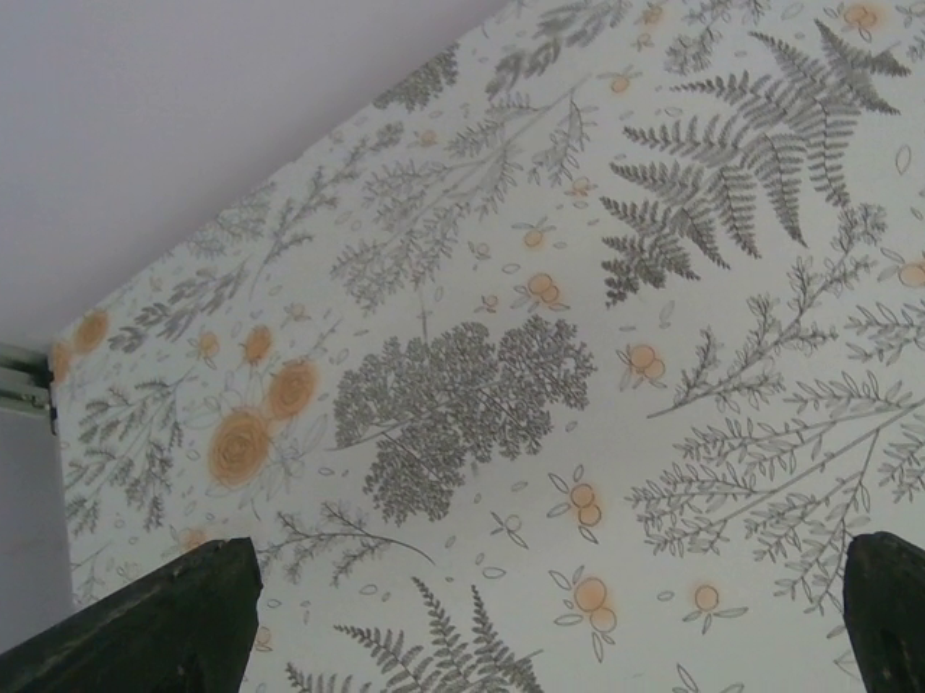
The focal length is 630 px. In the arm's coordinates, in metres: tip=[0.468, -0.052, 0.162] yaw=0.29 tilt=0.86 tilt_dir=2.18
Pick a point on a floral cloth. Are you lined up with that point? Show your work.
Floral cloth: pixel (671, 311)
Going straight down, the gripper lands at: (690, 578)
Offset right in the picture ≈ 0.002 m
Offset up in the picture ≈ 0.105 m
Picture right, in the arm's axes = (cos(yaw), sin(yaw)) = (cos(0.29), sin(0.29)) = (0.958, 0.286)
Picture up, in the arm's axes = (-sin(yaw), cos(yaw)) = (-0.286, 0.958)
Move = offset right × picture right + offset up × picture up = 0.002 × (0.958, 0.286) + 0.105 × (-0.286, 0.958) = (-0.028, 0.101) m
New position = tip + move = (0.468, -0.052) + (-0.028, 0.101) = (0.440, 0.049) m
Length of the move = √((-0.028)² + 0.101²) = 0.105 m
Lined up (within 0.02 m)? 0.105 ≥ 0.02, so no
